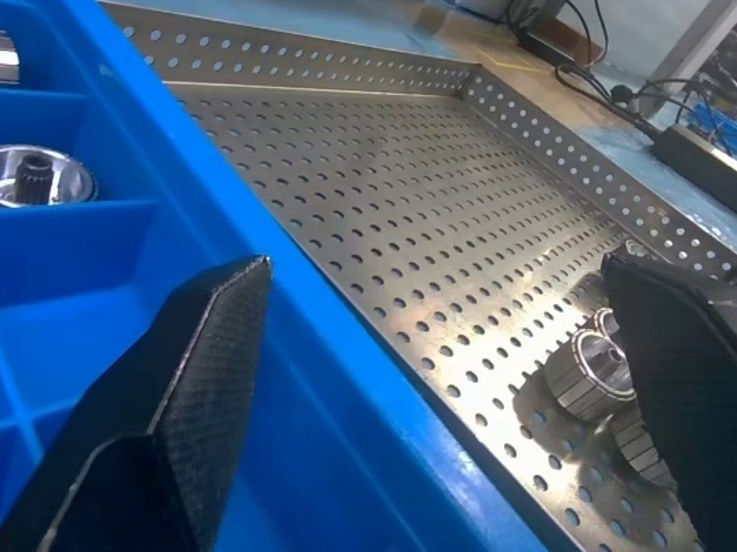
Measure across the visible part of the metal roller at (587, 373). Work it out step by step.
Actual span ~ 3.4 cm
Opposite edges: (568, 340), (611, 412)
Apparent span = sqrt((611 - 568)**2 + (412 - 340)**2) = 84 px
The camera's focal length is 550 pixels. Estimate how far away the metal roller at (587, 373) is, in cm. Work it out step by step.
Distance = focal length * actual span / apparent span = 550 * 3.4 / 84 = 22.3 cm
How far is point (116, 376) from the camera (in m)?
0.06
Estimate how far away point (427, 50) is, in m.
0.63
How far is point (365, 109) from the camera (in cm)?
39.9
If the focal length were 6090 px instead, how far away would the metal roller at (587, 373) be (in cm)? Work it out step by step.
Distance = focal length * actual span / apparent span = 6090 * 3.4 / 84 = 246.5 cm
